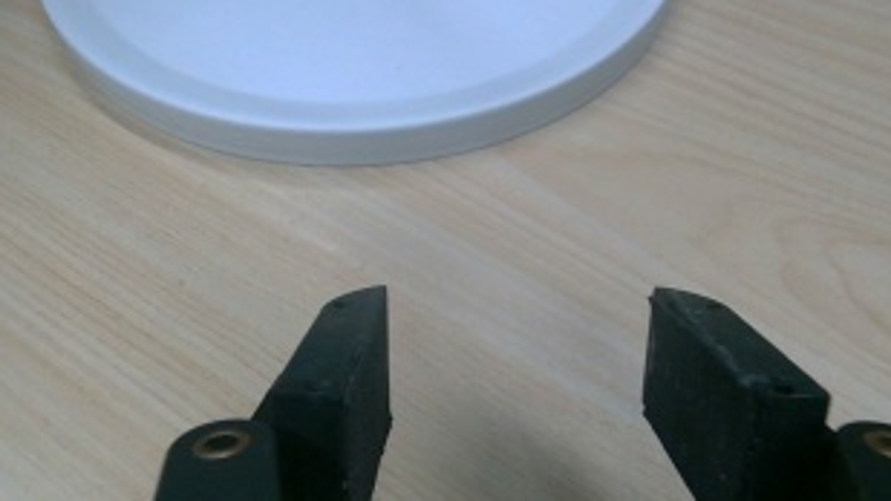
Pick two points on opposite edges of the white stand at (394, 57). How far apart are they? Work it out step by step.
Physical size ≈ 15.7 cm
Opposite edges: (76, 57), (638, 57)
Size in the image = 638 - 76 = 562 px
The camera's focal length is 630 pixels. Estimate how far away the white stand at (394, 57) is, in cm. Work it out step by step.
Depth = focal length * physical size / size in the image = 630 * 15.7 / 562 = 17.6 cm
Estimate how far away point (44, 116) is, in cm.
17.4
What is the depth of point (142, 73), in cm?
16.7
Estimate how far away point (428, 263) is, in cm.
15.1
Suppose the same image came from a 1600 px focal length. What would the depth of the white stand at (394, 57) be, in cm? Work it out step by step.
Depth = focal length * physical size / size in the image = 1600 * 15.7 / 562 = 44.7 cm
